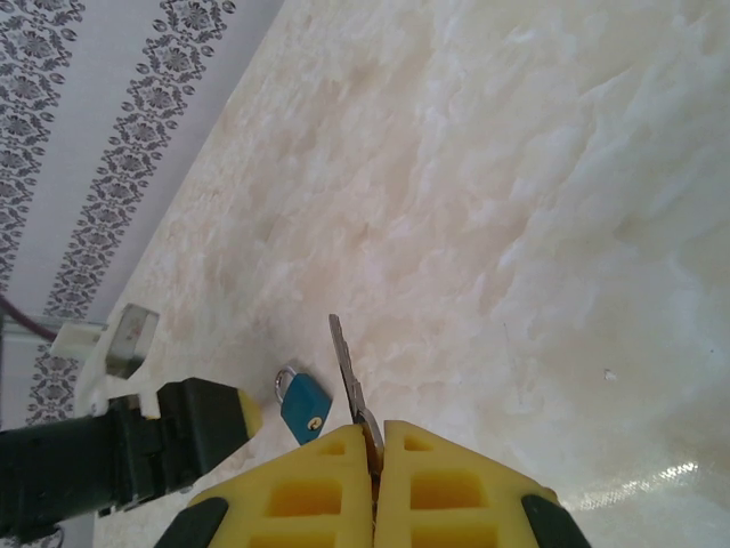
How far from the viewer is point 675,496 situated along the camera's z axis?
0.493 feet

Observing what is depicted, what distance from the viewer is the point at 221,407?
0.287 meters

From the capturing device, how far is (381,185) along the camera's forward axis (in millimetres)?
303

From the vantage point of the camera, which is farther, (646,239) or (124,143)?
(124,143)

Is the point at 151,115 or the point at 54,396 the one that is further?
the point at 54,396

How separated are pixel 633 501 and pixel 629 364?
0.048m

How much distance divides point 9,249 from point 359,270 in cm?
71.2

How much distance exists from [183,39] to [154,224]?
32.3cm

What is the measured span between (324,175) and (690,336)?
27.3 cm

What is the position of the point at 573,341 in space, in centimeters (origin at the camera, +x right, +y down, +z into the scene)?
(8.7, 2.6, 18.6)

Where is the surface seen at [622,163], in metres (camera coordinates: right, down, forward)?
(0.107, -0.048, 0.184)

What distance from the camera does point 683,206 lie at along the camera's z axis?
0.539 ft

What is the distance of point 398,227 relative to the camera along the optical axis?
28.2 cm

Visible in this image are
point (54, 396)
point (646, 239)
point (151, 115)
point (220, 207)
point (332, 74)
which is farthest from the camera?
point (54, 396)

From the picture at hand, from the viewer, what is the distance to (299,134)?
16.09 inches

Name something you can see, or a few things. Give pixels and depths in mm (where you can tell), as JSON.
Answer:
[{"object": "padlock", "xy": [305, 408], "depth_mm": 307}, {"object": "silver key", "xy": [348, 371]}]

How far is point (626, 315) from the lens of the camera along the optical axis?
172mm

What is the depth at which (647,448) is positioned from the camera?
15.9 cm
